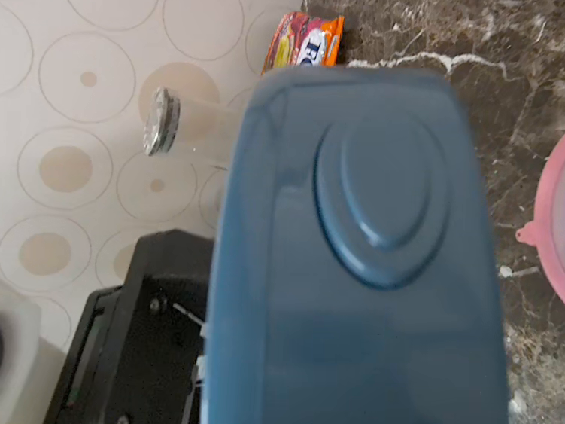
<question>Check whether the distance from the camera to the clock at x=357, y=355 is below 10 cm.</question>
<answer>yep</answer>
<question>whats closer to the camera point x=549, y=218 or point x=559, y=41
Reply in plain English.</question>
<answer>Closer: point x=549, y=218</answer>
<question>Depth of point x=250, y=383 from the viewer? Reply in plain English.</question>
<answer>Close to 7.1 cm.</answer>
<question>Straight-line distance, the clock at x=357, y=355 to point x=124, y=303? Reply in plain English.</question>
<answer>Close to 14.6 cm.</answer>
